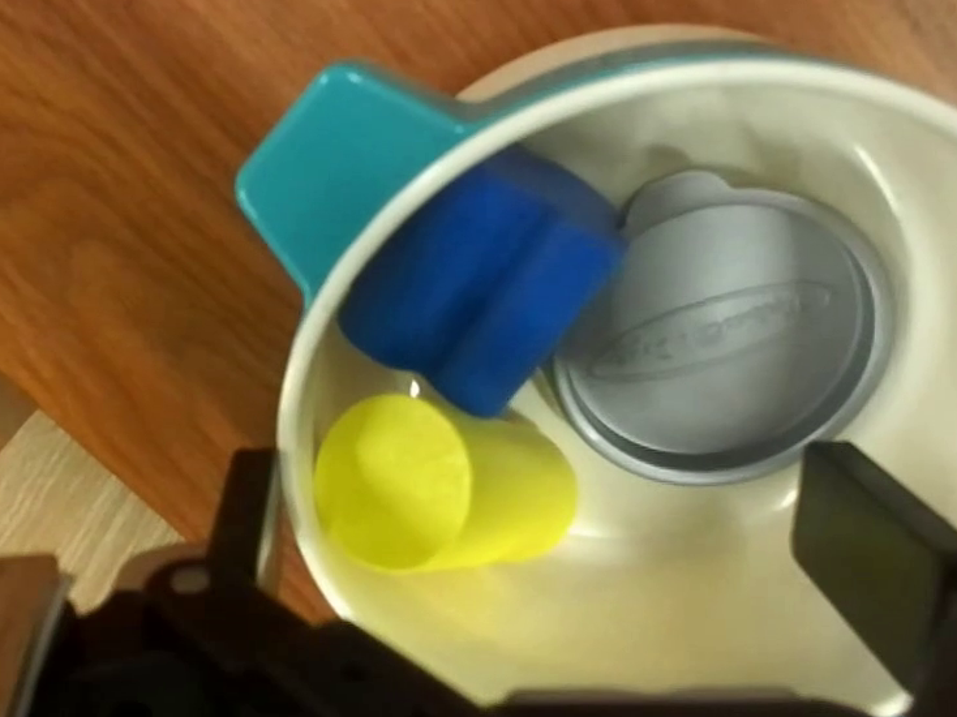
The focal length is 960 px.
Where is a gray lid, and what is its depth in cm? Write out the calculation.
Position in the image: (721, 355)
Endpoints: (664, 478), (798, 197)
Span in the image = √((798 - 664)² + (478 - 197)²) = 311 px
True span ≈ 6.3 cm
Distance from the camera = focal length × true span / span in the image = 960 × 6.3 / 311 = 19.4 cm
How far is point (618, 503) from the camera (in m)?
0.21
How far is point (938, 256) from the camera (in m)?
0.17
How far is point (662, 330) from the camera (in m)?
0.20
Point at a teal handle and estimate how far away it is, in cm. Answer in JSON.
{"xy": [368, 127], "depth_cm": 13.6}
